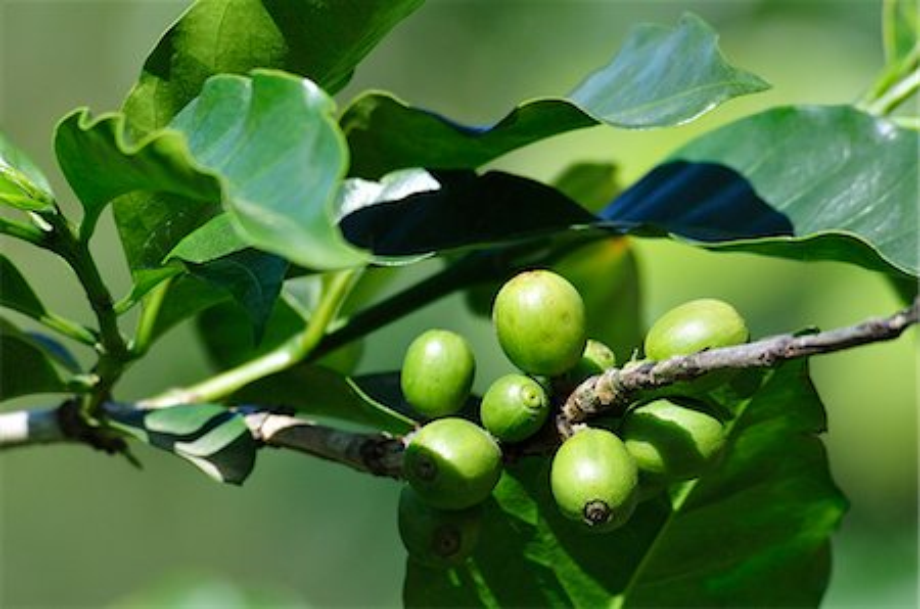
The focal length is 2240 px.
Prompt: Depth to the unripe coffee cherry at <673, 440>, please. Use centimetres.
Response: The depth is 30.2 cm.

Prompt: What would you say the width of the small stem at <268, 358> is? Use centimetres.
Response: That'd be about 0.3 cm.

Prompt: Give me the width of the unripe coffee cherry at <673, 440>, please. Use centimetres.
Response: About 1.0 cm across.

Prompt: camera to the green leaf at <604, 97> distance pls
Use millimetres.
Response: The camera is 361 mm from the green leaf at <604, 97>.

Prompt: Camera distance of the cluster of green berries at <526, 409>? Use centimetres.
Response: Depth: 30.6 cm.

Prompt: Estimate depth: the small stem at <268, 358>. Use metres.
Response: Looks like 0.394 m.

